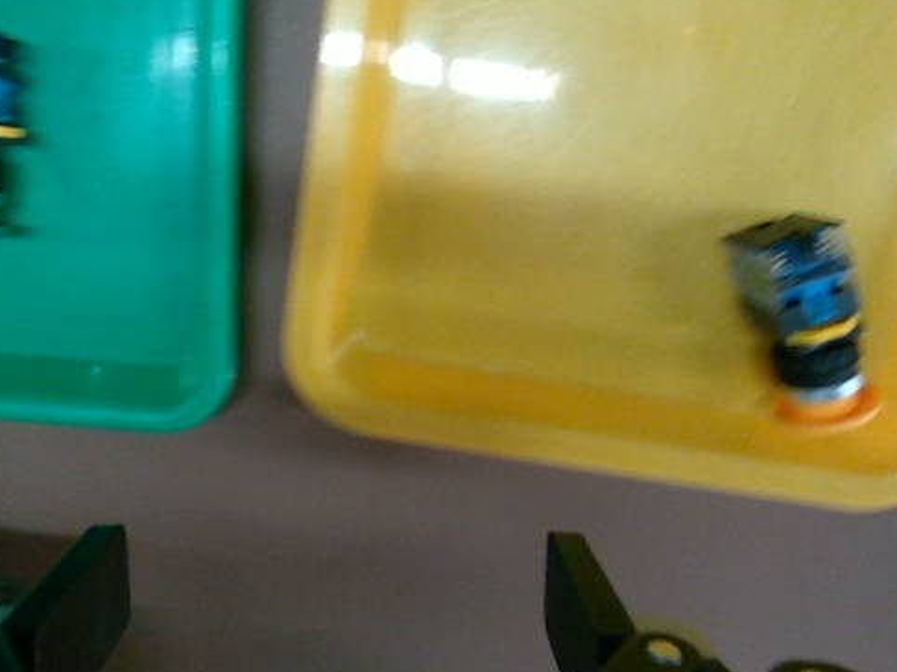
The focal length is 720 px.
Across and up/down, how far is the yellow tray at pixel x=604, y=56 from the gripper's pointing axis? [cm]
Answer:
right by 9.4 cm and up by 13.5 cm
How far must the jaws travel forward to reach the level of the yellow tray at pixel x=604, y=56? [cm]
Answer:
about 12.3 cm
